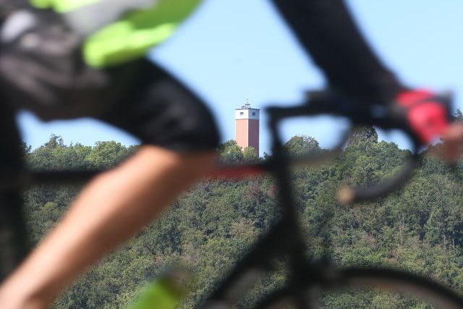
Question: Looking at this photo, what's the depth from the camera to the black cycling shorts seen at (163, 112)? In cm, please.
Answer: About 288.0 cm.

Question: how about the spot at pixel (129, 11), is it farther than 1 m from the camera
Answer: Yes.

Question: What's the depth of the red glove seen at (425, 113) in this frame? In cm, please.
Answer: About 294.8 cm.

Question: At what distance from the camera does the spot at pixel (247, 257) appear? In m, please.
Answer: About 3.145 m.

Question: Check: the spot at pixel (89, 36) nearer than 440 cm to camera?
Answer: Yes.

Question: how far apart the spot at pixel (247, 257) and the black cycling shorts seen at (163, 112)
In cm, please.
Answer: About 41.1 cm.

